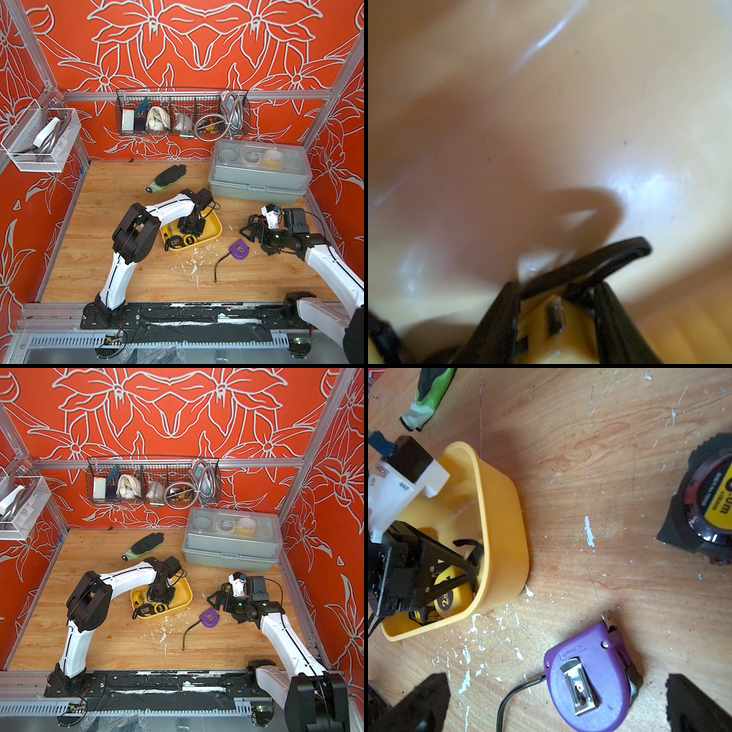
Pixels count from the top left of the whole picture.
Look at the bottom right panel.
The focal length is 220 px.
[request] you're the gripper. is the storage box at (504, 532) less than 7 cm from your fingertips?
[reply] Nope
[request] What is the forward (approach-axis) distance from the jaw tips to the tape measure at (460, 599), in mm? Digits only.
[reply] 155
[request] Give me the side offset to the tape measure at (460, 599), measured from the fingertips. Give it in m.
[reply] 0.122 left
